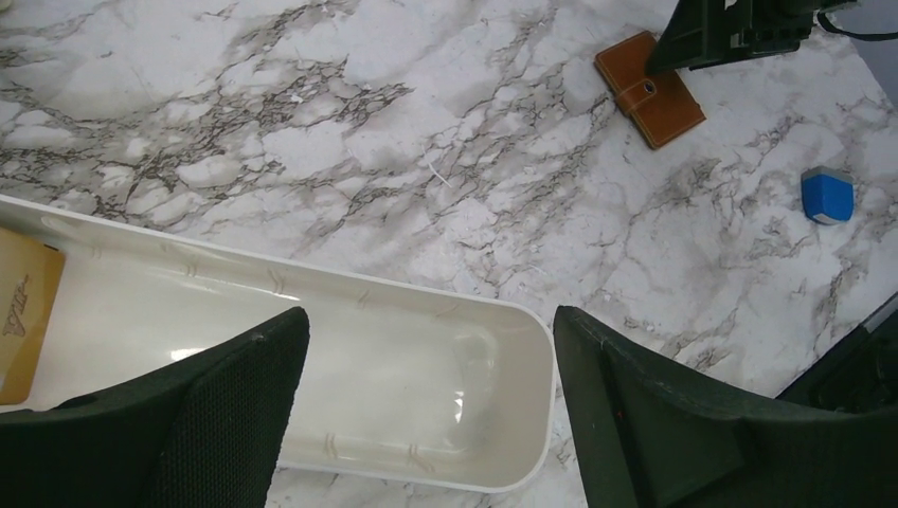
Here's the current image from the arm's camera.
Moving the white tray @ (425, 394) toward the small brown leather card holder @ (656, 101): up or down, as seen in the picture?
[1] down [2] up
2

Hey, is the white tray @ (425, 394) off to the left of your fingertips?
[1] Yes [2] No
1

To bring the white tray @ (425, 394) to the small brown leather card holder @ (656, 101), is the motion to the right or to the left in the image?
[1] right [2] left
1

